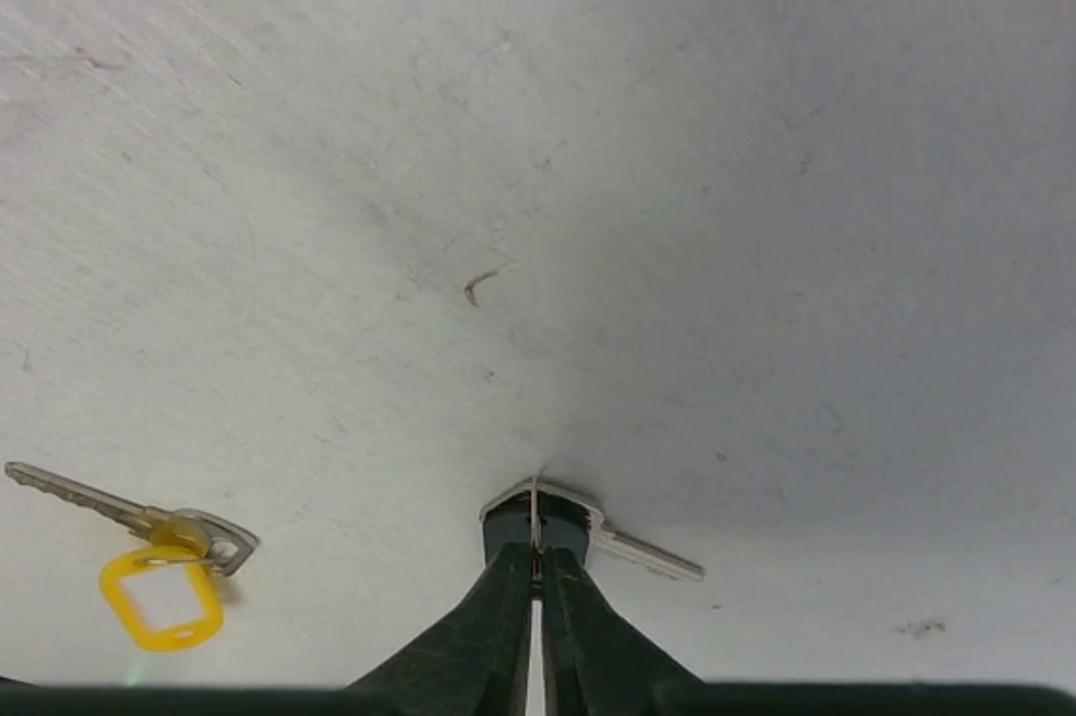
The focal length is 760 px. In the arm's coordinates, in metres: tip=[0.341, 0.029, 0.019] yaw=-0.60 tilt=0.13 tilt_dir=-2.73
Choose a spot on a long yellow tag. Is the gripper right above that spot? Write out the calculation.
Long yellow tag: pixel (166, 605)
Spot straight below the gripper: (538, 525)
Error right in the image ~ -0.095 m
Error up in the image ~ -0.047 m
Image right, in the arm's axes = (cos(yaw), sin(yaw)) = (cos(-0.60), sin(-0.60)) = (0.825, -0.565)
Image up, in the arm's axes = (-sin(yaw), cos(yaw)) = (0.565, 0.825)
Move = error right * image right + error up * image up = -0.095 * (0.825, -0.565) + (-0.047) * (0.565, 0.825) = (-0.105, 0.015) m
Goal = tip + move = (0.341, 0.029) + (-0.105, 0.015) = (0.236, 0.044) m
Distance to move = sqrt((-0.105)**2 + 0.015**2) = 0.106 m
Lined up (within 0.02 m)? 0.106 >= 0.02, so no
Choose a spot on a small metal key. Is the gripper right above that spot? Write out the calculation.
Small metal key: pixel (218, 539)
Spot straight below the gripper: (538, 525)
Error right in the image ~ -0.077 m
Error up in the image ~ -0.027 m
Image right, in the arm's axes = (cos(yaw), sin(yaw)) = (cos(-0.60), sin(-0.60)) = (0.825, -0.565)
Image up, in the arm's axes = (-sin(yaw), cos(yaw)) = (0.565, 0.825)
Move = error right * image right + error up * image up = -0.077 * (0.825, -0.565) + (-0.027) * (0.565, 0.825) = (-0.079, 0.021) m
Goal = tip + move = (0.341, 0.029) + (-0.079, 0.021) = (0.262, 0.050) m
Distance to move = sqrt((-0.079)**2 + 0.021**2) = 0.082 m
Lined up (within 0.02 m)? 0.082 >= 0.02, so no
